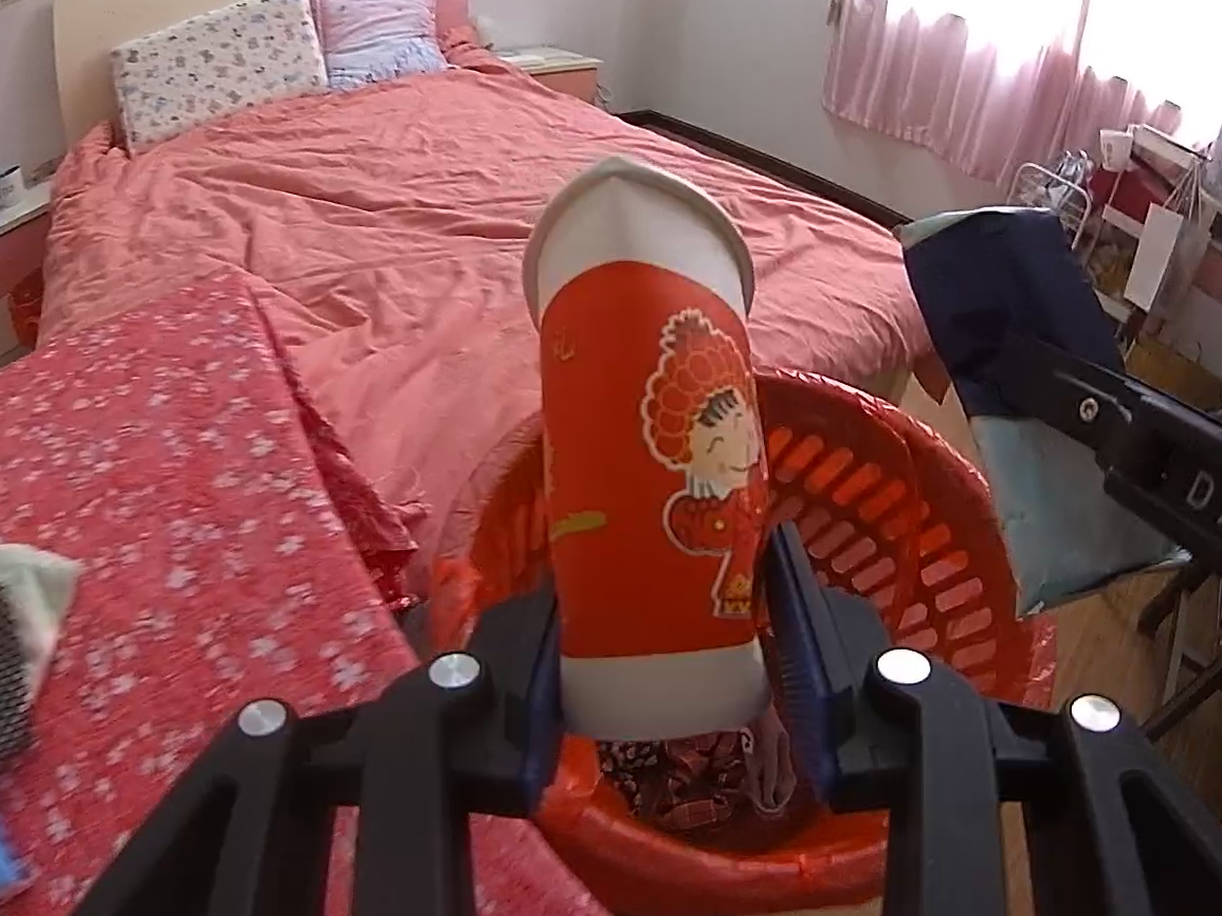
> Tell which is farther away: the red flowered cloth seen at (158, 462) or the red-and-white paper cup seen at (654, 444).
The red flowered cloth
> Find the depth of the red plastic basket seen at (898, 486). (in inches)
13.6 inches
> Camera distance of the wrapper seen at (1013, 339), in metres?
0.152 metres
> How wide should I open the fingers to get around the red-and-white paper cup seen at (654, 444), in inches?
1.4 inches
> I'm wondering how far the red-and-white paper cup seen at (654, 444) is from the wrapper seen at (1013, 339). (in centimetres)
10.8 centimetres
